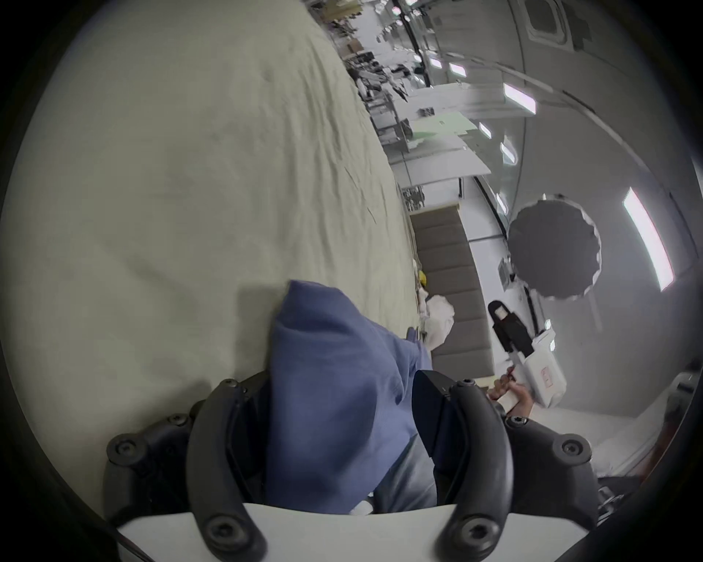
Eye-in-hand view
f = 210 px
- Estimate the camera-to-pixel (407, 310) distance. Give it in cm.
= 58.6
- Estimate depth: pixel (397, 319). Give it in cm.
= 41.5
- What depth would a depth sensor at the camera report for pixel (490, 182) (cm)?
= 675.4
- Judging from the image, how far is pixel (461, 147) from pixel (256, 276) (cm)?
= 406.1
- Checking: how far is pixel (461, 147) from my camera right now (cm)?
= 279.6
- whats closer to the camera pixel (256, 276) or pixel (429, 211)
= pixel (256, 276)
